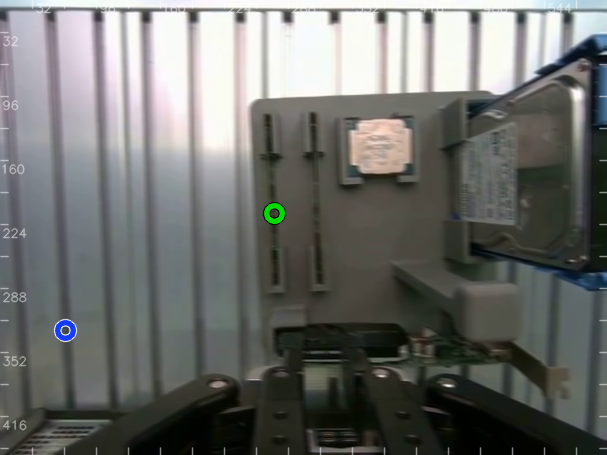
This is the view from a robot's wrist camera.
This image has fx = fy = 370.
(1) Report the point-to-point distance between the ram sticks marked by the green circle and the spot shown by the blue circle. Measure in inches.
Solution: Roughly 8.4 inches in a straight line.
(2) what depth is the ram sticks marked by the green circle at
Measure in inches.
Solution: The camera is 12.2 inches from the ram sticks marked by the green circle.
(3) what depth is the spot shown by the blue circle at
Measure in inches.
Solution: It's 12.9 inches away.
